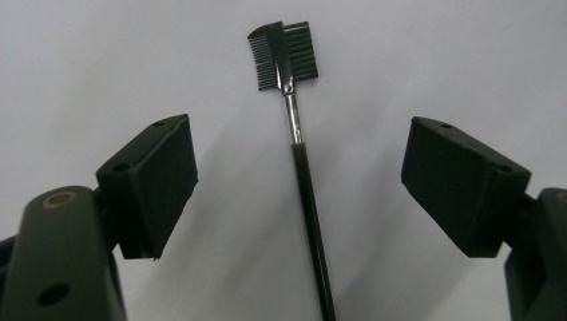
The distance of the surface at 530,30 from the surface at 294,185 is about twelve centimetres.
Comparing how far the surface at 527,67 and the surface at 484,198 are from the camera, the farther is the surface at 527,67.
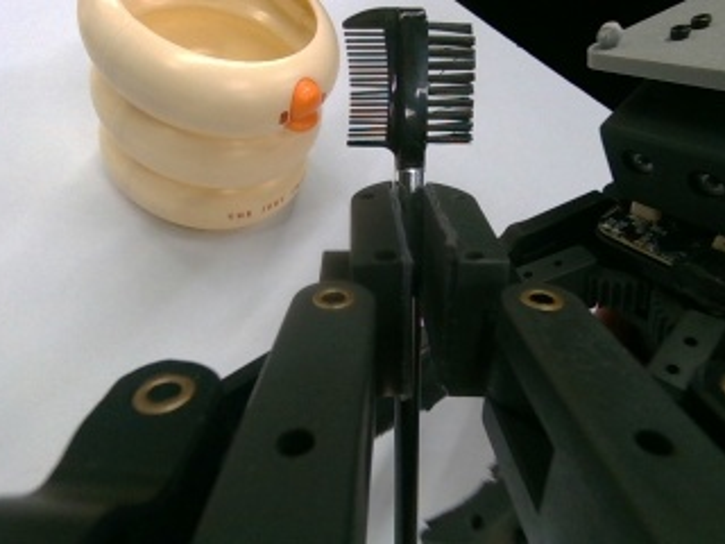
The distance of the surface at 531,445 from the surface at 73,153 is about twenty-seven centimetres.
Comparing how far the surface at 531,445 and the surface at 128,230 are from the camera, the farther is the surface at 128,230.
